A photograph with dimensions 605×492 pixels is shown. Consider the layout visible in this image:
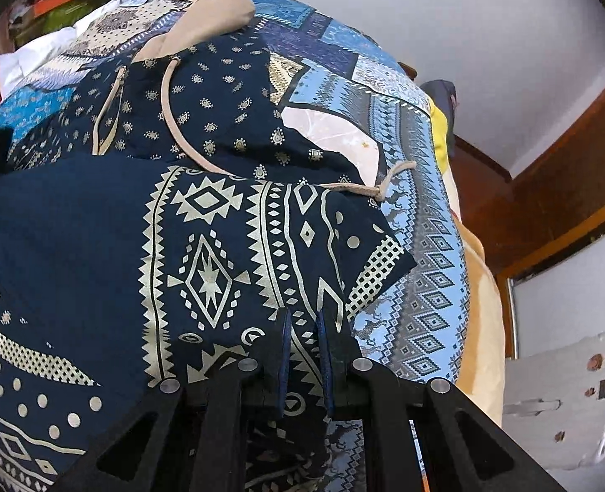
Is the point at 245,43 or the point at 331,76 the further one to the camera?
the point at 331,76

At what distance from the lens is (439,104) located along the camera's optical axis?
1076mm

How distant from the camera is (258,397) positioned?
6.5 centimetres

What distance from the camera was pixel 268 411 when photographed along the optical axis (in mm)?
63

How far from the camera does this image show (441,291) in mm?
152

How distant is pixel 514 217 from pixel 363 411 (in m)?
2.02

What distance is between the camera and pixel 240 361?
0.08 m

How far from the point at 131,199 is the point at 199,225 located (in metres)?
0.05

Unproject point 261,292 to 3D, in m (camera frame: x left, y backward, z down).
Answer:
(0.020, -0.120, 0.022)

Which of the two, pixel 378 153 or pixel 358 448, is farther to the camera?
pixel 378 153

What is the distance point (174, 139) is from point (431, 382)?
0.21 meters

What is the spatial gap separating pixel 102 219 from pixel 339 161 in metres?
0.15

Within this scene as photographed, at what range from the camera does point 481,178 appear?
143.6cm

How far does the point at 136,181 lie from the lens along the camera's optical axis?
13.0cm

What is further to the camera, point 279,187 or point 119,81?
point 119,81

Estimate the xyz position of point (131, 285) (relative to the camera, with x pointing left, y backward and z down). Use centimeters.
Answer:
(8.9, -11.0, 2.0)

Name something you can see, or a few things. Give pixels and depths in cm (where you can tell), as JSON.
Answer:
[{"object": "light blue cover", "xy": [419, 267], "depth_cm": 15.8}, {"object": "drawstring", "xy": [183, 144], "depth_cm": 16.2}, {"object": "white box", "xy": [565, 400]}, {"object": "hood", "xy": [211, 13]}, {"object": "garment", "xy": [202, 259], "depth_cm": 12.3}]

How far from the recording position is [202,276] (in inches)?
4.74
